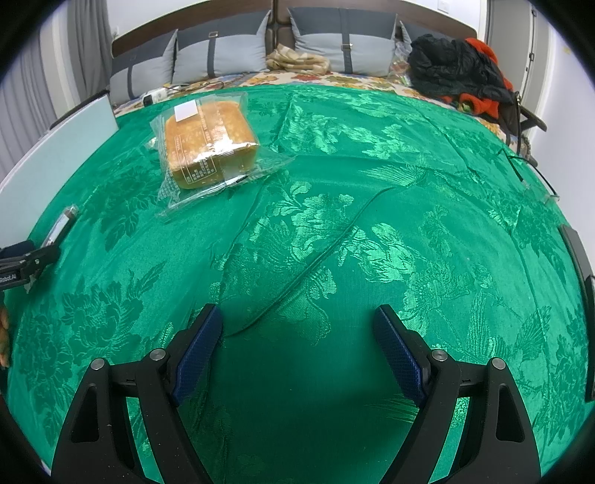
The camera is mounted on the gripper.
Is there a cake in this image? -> Yes
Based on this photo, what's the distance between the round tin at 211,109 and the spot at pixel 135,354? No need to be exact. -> This photo doesn't show any round tin.
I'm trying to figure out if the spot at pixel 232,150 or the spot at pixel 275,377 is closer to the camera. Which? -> The spot at pixel 275,377
